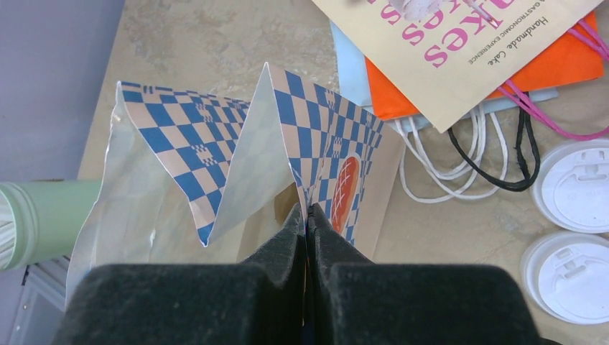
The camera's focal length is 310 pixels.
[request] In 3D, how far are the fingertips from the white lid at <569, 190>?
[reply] That's about 28.1 cm.
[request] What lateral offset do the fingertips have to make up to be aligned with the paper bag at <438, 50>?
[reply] Probably 13.3 cm to the right.
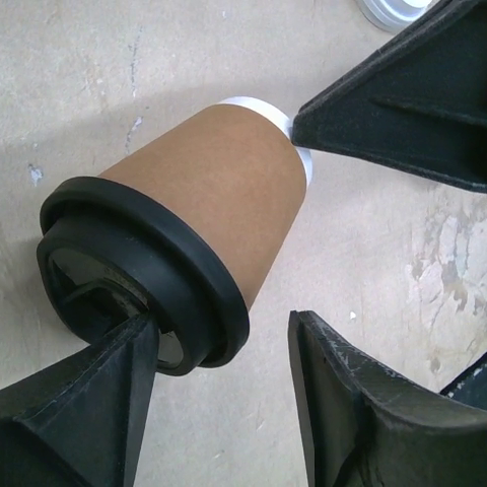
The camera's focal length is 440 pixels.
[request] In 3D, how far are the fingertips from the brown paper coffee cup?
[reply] That's about 5.3 cm.
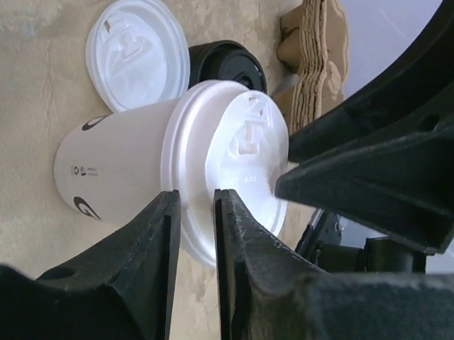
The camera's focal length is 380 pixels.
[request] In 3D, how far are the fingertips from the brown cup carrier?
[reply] That's about 32.6 cm.
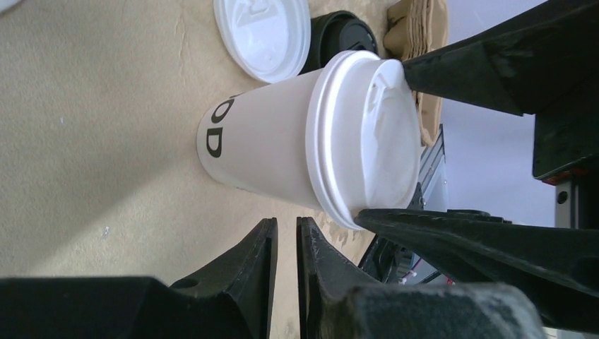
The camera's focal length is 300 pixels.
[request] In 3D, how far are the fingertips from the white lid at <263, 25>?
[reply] That's about 16.4 cm.
